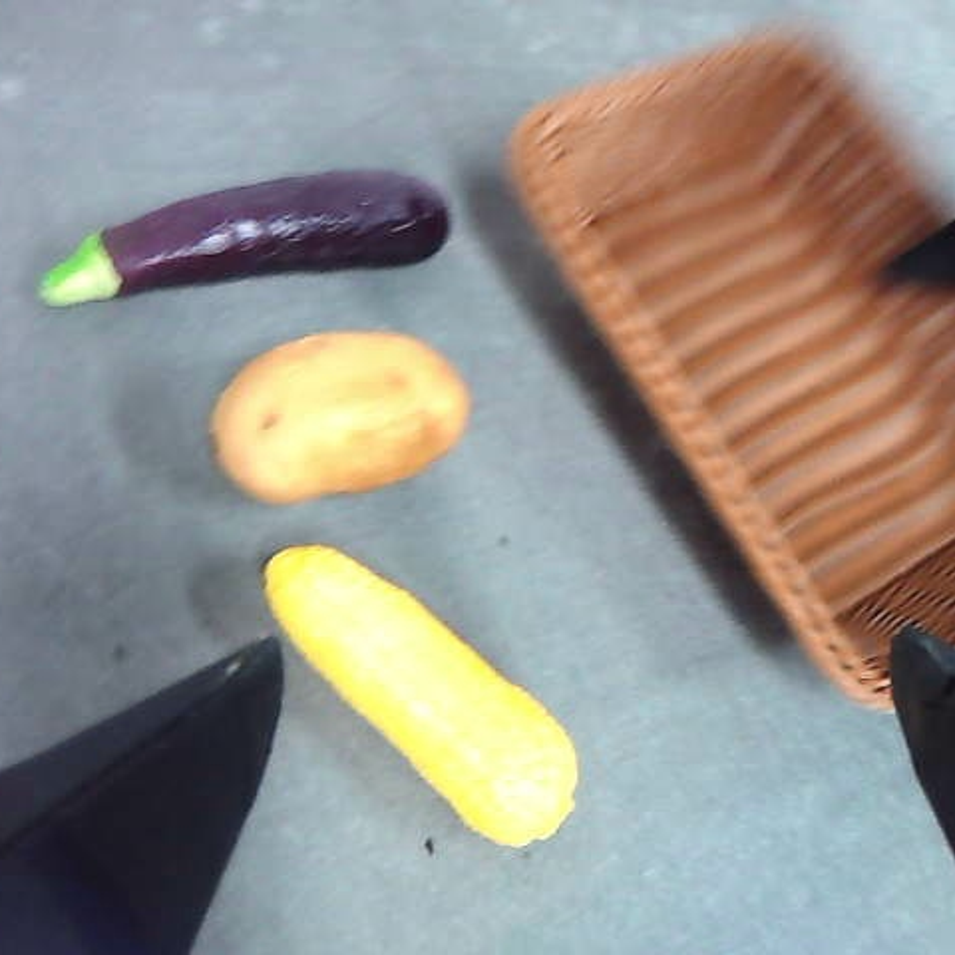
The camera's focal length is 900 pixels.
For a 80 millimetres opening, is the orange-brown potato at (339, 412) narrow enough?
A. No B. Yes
B

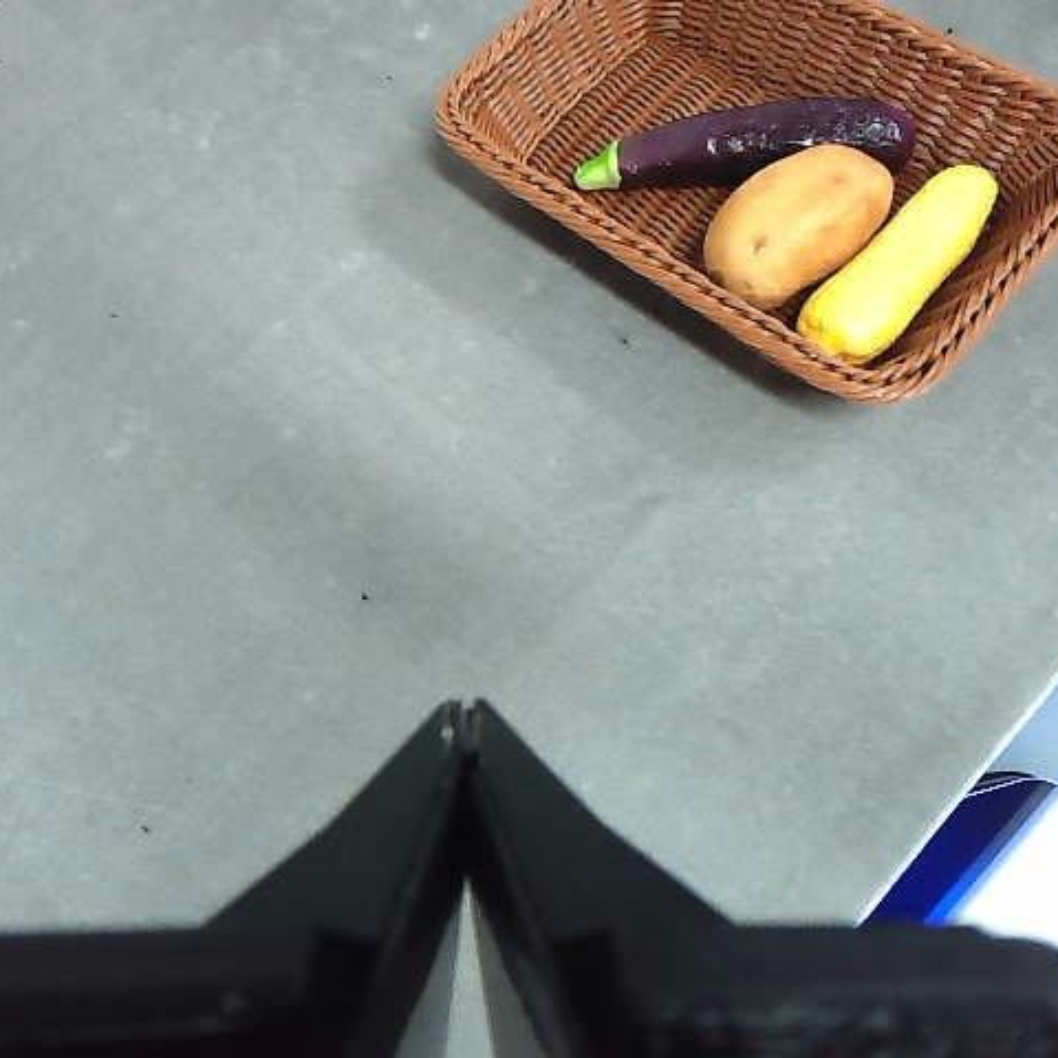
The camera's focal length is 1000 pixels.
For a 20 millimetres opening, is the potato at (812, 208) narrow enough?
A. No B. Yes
A

